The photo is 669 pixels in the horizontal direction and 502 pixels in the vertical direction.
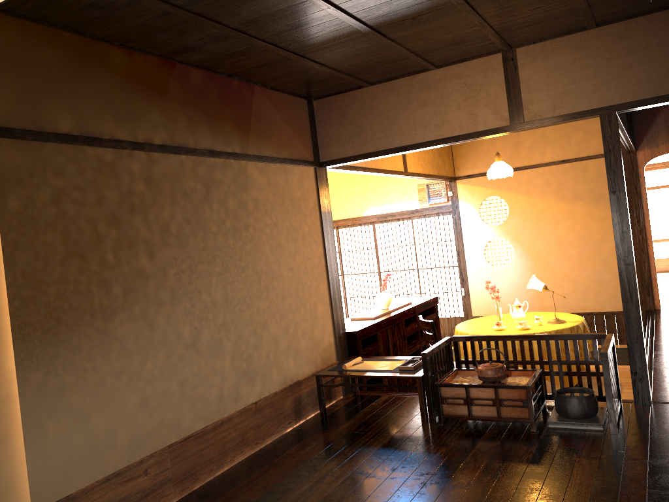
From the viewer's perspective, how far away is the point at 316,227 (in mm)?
4950

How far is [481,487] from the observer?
299 centimetres

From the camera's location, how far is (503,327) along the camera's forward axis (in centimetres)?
590

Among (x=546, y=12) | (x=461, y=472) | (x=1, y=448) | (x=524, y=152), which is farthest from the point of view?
(x=524, y=152)

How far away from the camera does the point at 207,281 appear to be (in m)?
3.71

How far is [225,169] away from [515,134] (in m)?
5.28

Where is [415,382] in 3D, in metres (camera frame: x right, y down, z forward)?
(0.86, 1.59, 6.19)

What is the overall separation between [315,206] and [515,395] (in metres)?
2.22

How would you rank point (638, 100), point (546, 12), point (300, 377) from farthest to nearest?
point (300, 377) → point (638, 100) → point (546, 12)

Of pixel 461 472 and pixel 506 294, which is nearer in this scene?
pixel 461 472

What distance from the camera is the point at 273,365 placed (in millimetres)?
4223

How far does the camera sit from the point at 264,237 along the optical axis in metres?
4.30

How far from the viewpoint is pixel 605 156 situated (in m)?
3.98

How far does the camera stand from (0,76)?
266 centimetres

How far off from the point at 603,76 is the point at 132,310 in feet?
11.2

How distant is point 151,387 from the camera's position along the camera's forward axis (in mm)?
3227

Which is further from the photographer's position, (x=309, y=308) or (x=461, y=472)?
(x=309, y=308)

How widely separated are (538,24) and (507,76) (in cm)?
52

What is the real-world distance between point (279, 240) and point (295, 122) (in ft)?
3.47

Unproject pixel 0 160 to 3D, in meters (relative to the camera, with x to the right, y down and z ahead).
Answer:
(-1.51, -0.33, 2.62)

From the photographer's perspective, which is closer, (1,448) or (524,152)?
(1,448)

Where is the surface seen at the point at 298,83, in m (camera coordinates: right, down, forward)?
(-0.28, -1.18, 4.54)

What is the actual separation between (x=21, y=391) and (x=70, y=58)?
1.66 metres
